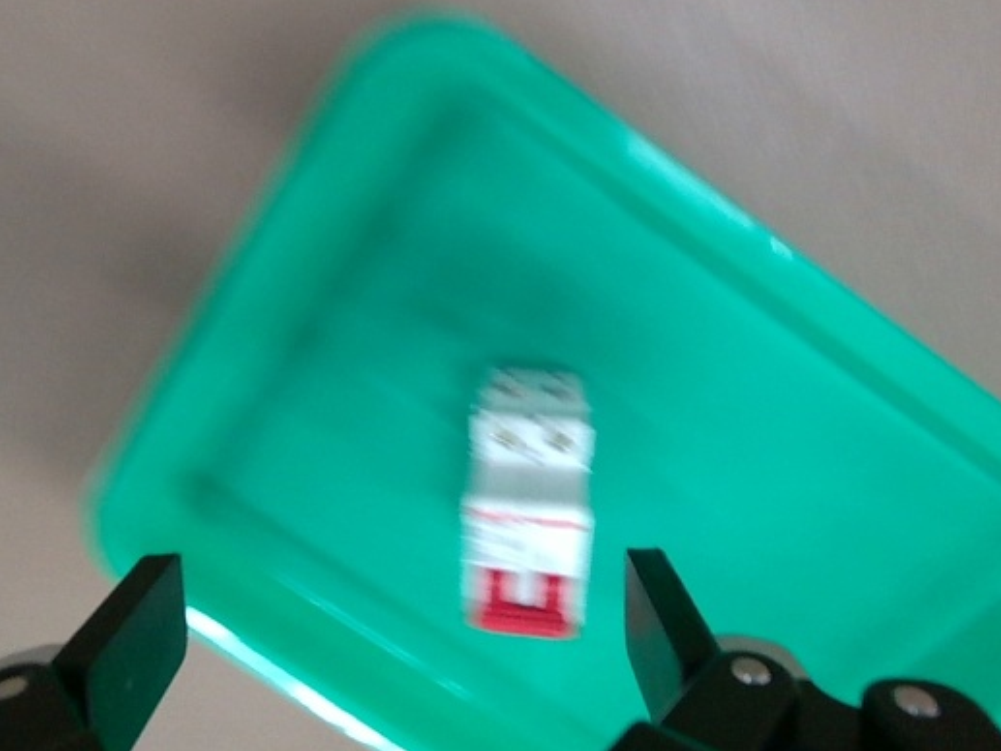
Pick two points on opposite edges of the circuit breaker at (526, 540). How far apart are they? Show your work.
Physical size ≈ 9.1 cm
Edges: (525, 635), (530, 368)
Size in pixels = √((530 - 525)² + (635 - 368)²) = 267 px
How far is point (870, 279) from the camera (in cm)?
25.7
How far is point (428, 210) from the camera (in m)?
0.269
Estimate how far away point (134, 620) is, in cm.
12.5
